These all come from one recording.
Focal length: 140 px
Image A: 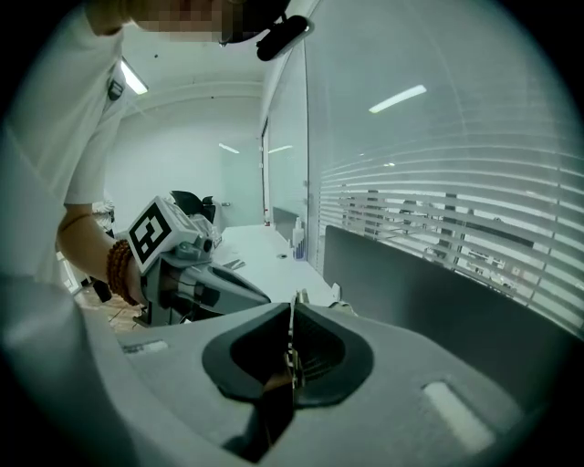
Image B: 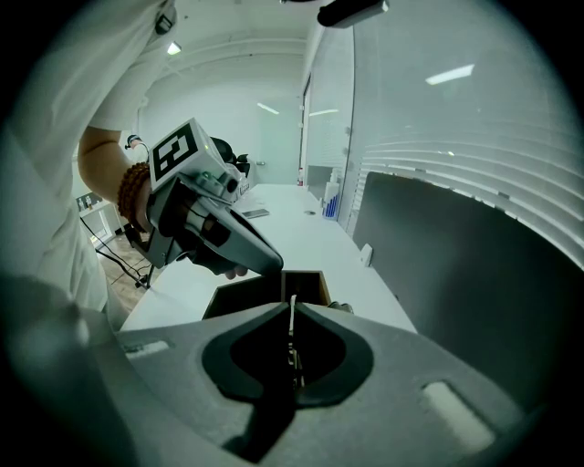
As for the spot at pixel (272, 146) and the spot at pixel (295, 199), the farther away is the spot at pixel (272, 146).
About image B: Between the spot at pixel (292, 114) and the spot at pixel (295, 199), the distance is 183 cm.
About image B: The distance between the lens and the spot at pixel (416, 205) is 21 cm.
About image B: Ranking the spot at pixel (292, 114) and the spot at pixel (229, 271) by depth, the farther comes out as the spot at pixel (292, 114).
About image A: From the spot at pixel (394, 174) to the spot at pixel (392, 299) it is 28 cm.
